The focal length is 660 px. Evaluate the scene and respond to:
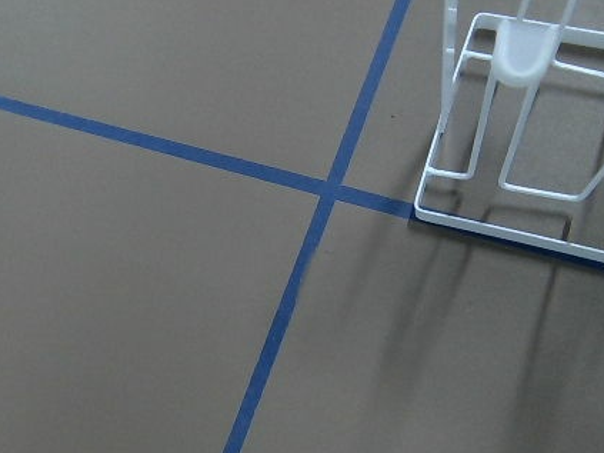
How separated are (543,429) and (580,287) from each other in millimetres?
79

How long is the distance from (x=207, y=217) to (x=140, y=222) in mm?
47

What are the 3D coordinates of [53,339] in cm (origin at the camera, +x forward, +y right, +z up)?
(41.6, -16.1, -7.3)

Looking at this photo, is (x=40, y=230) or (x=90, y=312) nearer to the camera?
(x=90, y=312)

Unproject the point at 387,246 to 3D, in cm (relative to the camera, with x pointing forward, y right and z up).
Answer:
(39.3, 5.0, -1.2)

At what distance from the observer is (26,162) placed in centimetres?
46.4

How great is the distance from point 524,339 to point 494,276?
3.8cm

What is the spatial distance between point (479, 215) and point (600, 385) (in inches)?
4.36

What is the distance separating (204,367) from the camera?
15.37 inches

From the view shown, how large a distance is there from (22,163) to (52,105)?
48 millimetres

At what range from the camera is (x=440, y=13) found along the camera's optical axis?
43.5cm

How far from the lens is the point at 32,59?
1.617ft

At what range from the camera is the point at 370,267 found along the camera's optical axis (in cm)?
39.1

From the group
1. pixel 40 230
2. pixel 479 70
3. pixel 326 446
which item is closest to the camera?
pixel 326 446

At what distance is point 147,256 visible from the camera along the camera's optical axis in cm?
42.2

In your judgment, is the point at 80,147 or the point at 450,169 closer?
the point at 450,169

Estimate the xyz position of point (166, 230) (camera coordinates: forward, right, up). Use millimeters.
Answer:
(425, -88, -3)

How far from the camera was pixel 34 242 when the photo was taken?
442mm

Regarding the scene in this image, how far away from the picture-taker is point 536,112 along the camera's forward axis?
39.9 cm

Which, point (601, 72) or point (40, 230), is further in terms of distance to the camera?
point (40, 230)

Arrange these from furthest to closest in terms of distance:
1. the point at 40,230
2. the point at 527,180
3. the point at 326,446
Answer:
the point at 40,230
the point at 527,180
the point at 326,446

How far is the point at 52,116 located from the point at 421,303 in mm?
293

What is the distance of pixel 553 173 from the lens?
0.39m
